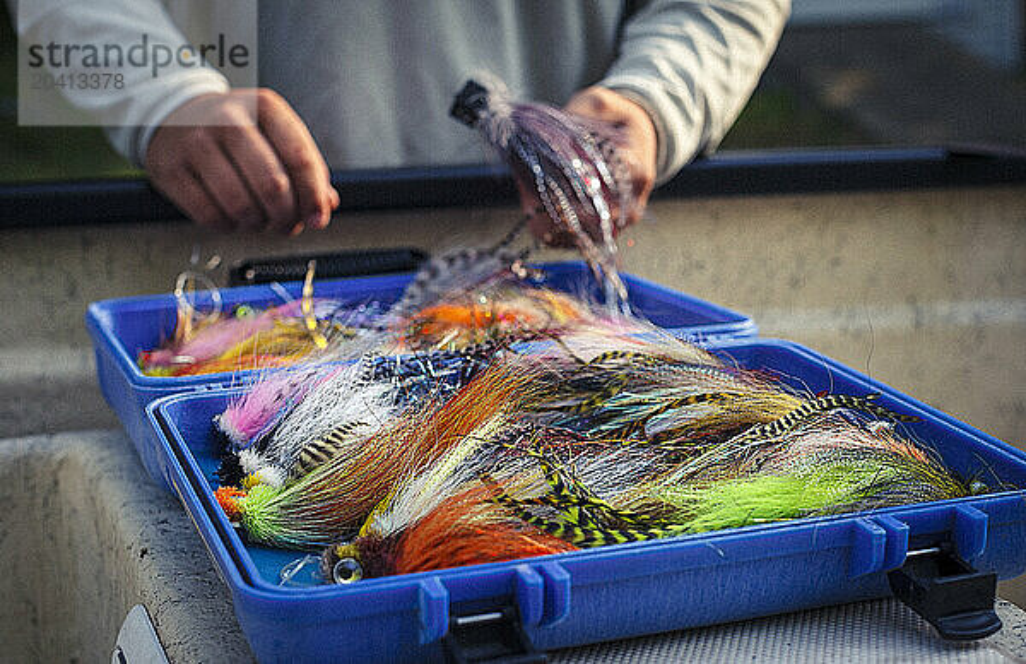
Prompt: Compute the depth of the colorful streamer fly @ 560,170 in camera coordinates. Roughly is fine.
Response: 96 cm

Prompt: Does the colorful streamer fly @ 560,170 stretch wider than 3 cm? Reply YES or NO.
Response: YES

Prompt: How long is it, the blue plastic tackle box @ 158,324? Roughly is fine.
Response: 36 cm

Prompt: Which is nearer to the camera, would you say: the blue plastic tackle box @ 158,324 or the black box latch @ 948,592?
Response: the black box latch

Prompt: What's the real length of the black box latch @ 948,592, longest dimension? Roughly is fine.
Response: 4 cm

